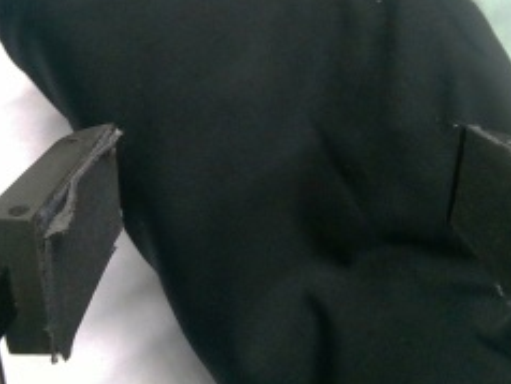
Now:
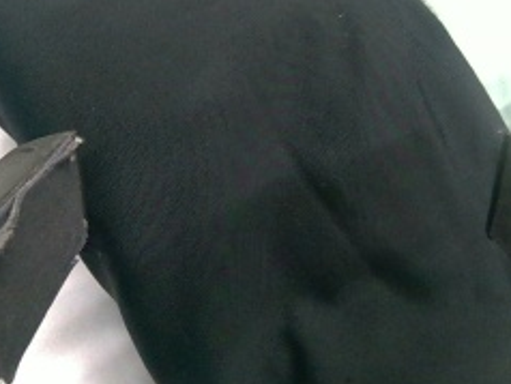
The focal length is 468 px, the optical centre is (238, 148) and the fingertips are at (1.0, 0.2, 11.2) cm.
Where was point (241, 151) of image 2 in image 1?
[274, 130]
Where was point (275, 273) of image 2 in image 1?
[298, 243]
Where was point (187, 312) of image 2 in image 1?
[222, 286]
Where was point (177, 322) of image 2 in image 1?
[212, 292]
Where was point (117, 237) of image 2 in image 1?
[157, 208]
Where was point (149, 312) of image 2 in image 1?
[185, 284]
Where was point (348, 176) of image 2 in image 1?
[371, 155]
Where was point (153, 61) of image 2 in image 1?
[196, 41]
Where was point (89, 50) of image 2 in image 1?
[134, 31]
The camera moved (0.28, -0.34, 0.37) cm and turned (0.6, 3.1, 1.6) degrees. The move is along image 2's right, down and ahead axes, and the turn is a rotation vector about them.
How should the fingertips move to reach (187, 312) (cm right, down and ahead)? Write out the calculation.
Same point in image 1: (222, 286)
Lens distortion: small
Corrected for the turn = (222, 286) rotated by (-0.6, -3.1, -1.6) degrees = (200, 293)
Shift in y = 293 - 312 = -19 px
Pixels from centre = 293 - 148 = 145 px
Depth = (focal length × move down - pixels from centre × move ahead) / shift = (468 × (-0.34) - 145 × 0.37) / (-19) = (-159.12 - 53.65) / (-19) = -212.77 / (-19) = 11.2 cm
Right of the camera = (x - centre x) × depth / focal length = (187 - 238) × 11.2 / 468 = -1.2 cm
Down from the camera = (y - centre y) × depth / focal length = (312 - 148) × 11.2 / 468 = 3.9 cm
Offset = (right, down, depth) - fingertips = (-1.2, 3.9, 11.2) - (1.0, 0.2, 11.2) = (-2.2, 3.7, 0.0) cm
Between the fingers? no
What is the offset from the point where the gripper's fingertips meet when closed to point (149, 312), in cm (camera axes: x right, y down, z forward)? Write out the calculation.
Same point in image 1: (185, 284)
Lens distortion: small
Corrected for the turn = (185, 284) rotated by (-0.6, -3.1, -1.6) degrees = (163, 292)
Shift in y = 292 - 312 = -20 px
Pixels from centre = 292 - 148 = 144 px
Depth = (focal length × move down - pixels from centre × move ahead) / shift = (468 × (-0.34) - 144 × 0.37) / (-20) = (-159.12 - 53.28) / (-20) = -212.4 / (-20) = 10.6 cm
Right of the camera = (x - centre x) × depth / focal length = (149 - 238) × 10.6 / 468 = -2.0 cm
Down from the camera = (y - centre y) × depth / focal length = (312 - 148) × 10.6 / 468 = 3.7 cm
Offset = (right, down, depth) - fingertips = (-2.0, 3.7, 10.6) - (1.0, 0.2, 11.2) = (-3.0, 3.5, -0.6) cm
Between the fingers? no
